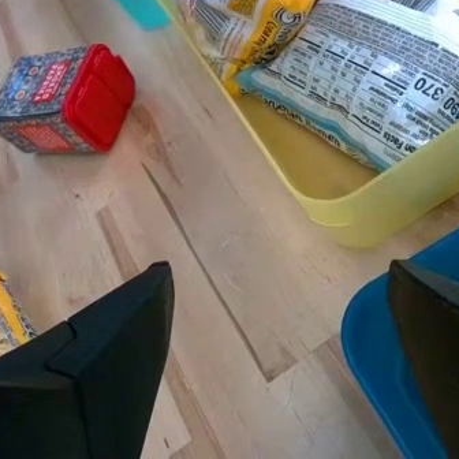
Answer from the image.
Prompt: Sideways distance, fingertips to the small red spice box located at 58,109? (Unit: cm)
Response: About 13 centimetres to the left.

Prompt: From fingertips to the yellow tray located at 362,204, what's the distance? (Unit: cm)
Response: Roughly 7 centimetres.

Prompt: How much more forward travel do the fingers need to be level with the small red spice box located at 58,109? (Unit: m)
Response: 0.19 metres more.

